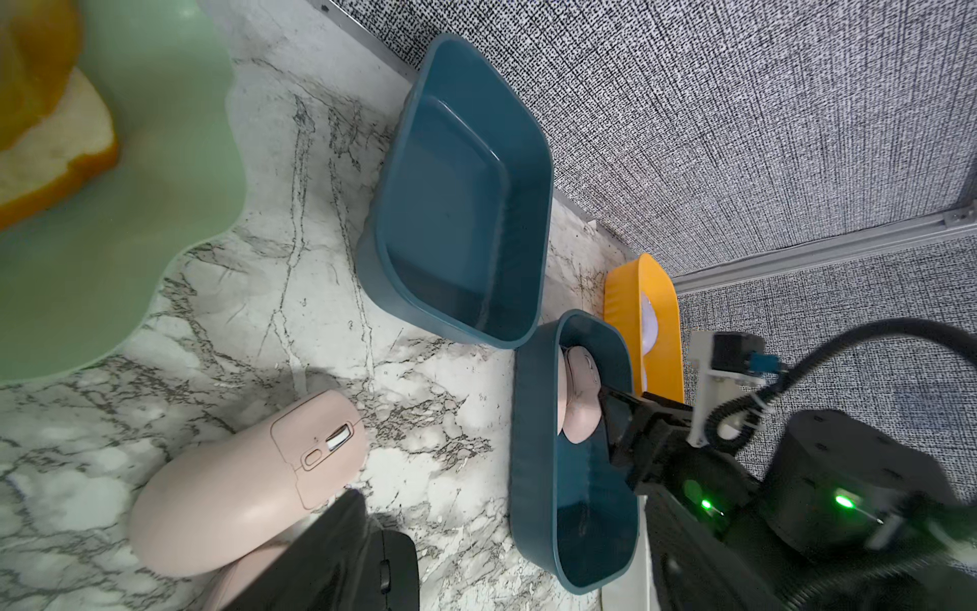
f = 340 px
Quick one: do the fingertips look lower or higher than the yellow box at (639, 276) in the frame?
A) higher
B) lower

B

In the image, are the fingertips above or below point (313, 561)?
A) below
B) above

B

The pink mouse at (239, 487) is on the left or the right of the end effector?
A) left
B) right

A

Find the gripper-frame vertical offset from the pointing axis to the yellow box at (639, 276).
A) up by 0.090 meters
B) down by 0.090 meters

B

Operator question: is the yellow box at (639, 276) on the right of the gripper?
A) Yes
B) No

A

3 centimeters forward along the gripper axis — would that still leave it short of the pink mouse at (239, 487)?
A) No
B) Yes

B

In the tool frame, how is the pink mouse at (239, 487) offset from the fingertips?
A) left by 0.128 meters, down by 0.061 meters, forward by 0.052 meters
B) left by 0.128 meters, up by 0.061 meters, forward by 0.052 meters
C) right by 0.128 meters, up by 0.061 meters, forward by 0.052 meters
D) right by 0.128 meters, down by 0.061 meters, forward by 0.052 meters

A

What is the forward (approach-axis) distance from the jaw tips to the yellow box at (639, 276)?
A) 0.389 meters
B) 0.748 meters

A

